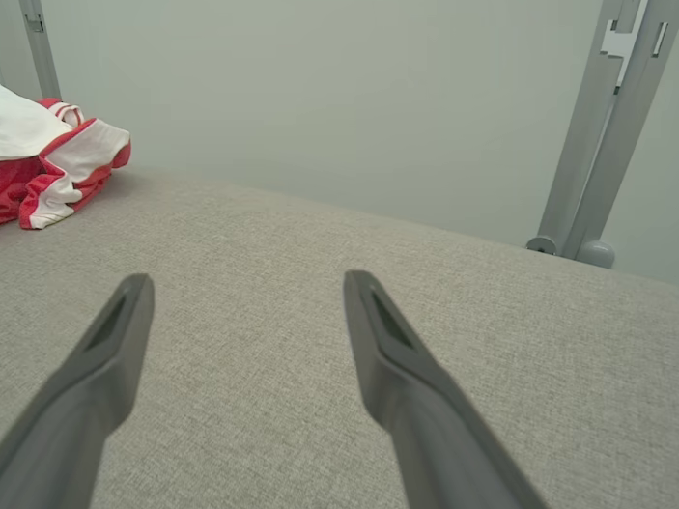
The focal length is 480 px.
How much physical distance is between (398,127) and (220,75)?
289 mm

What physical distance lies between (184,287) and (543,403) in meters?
0.202

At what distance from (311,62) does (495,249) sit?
42.1cm

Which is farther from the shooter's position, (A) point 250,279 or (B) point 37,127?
(B) point 37,127

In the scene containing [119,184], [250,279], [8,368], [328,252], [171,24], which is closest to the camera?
[8,368]

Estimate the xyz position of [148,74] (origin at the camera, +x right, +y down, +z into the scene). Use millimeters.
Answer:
(-327, -313, 771)

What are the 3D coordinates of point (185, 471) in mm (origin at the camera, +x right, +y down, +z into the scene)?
(-63, 91, 189)

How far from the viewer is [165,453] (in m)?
0.195

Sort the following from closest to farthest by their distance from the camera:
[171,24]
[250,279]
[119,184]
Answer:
[250,279] → [119,184] → [171,24]

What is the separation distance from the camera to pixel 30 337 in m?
0.242

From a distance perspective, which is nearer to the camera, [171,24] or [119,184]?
[119,184]

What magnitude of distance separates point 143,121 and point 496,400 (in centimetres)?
78.1

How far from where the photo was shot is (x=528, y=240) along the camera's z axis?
0.665 metres

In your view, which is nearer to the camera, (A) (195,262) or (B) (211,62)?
(A) (195,262)

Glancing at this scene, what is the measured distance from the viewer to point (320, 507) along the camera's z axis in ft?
0.606

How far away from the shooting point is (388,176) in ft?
2.276

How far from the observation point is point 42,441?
6.1cm

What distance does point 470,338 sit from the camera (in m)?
0.277

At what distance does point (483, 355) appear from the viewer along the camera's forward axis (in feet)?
0.870

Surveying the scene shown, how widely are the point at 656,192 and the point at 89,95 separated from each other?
34.98 inches

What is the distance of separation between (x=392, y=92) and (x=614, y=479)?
0.529 meters

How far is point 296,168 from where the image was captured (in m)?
0.743

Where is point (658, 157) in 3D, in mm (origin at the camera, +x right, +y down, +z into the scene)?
(334, -104, 583)
